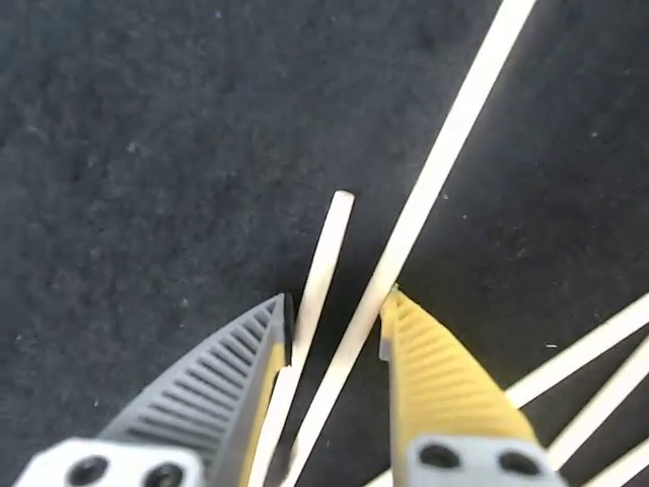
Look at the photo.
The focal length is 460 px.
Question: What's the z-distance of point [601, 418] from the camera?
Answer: The range from the camera to point [601, 418] is 0.134 meters.

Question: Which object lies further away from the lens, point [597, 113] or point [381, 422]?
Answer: Between point [597, 113] and point [381, 422], the one lying at greater depth is point [381, 422].

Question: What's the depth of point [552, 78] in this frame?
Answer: The camera is separated from point [552, 78] by 0.099 meters.

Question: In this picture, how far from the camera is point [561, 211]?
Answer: The photo places point [561, 211] at a depth of 0.111 meters.

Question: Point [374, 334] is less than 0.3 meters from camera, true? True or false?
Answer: true

